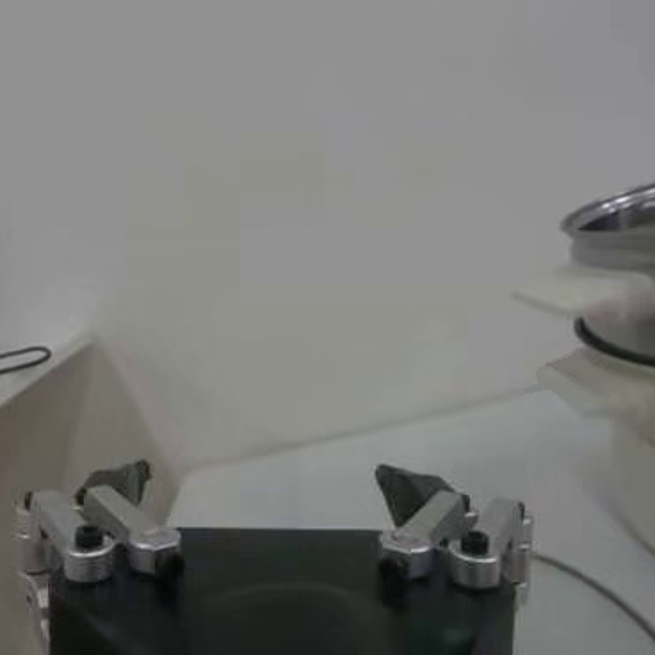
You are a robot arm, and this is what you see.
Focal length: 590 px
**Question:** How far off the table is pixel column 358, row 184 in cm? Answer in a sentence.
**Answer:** Measured up from the table, pixel column 358, row 184 is at 27.5 cm.

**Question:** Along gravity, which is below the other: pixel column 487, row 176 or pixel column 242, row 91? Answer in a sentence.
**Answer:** Of pixel column 487, row 176 and pixel column 242, row 91, pixel column 487, row 176 is lower.

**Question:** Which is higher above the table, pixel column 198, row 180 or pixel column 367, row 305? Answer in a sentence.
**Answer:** The one that's higher is pixel column 198, row 180.

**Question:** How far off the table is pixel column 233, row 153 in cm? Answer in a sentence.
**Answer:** Measured up from the table, pixel column 233, row 153 is at 34.5 cm.

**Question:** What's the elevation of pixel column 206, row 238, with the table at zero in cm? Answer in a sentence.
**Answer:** Measured up from the table, pixel column 206, row 238 is at 26.3 cm.

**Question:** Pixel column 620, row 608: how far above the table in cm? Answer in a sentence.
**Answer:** Pixel column 620, row 608 is 0.0 cm above the table.

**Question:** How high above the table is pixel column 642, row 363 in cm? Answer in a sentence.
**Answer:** Pixel column 642, row 363 is 15.0 cm above the table.

